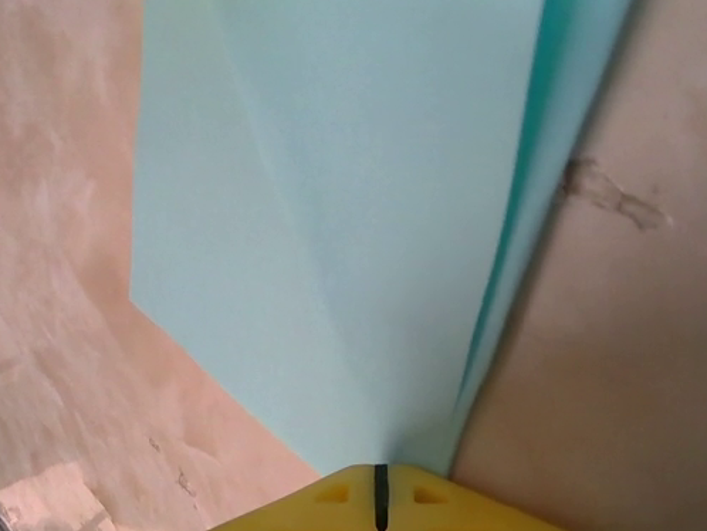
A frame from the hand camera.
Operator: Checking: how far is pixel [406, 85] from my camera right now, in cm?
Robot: 7.8 cm
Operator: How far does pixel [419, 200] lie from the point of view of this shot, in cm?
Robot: 8.0 cm
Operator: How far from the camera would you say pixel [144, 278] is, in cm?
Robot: 13.9 cm
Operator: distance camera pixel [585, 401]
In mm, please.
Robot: 68 mm
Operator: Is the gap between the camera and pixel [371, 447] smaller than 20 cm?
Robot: Yep
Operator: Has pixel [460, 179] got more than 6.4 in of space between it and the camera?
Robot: Nope
